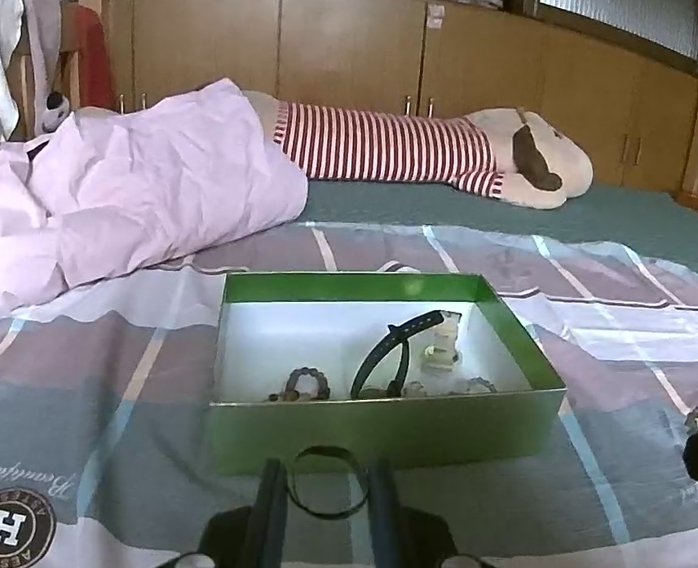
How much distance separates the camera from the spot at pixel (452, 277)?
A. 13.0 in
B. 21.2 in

B.

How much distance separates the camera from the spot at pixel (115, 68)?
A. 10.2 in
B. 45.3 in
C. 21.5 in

B.

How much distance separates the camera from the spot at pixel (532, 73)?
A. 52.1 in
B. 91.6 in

A.

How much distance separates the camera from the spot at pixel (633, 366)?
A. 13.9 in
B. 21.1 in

B.

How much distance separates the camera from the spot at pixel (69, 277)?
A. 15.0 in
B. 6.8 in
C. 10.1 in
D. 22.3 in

D.

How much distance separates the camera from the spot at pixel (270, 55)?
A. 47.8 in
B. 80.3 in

A.

